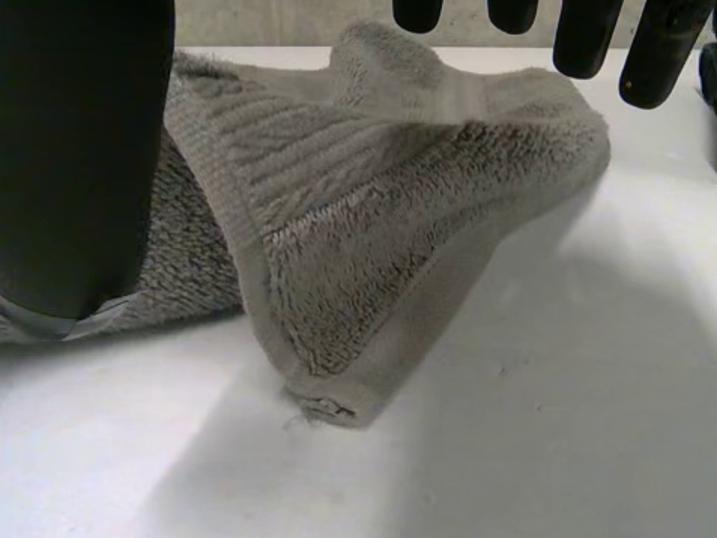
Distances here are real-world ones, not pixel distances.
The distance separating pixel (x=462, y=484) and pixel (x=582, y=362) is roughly 5.4 cm.
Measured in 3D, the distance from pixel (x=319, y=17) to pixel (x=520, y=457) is 63.3 cm.
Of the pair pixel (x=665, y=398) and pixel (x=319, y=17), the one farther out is pixel (x=319, y=17).
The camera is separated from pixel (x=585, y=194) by 25.2 cm.
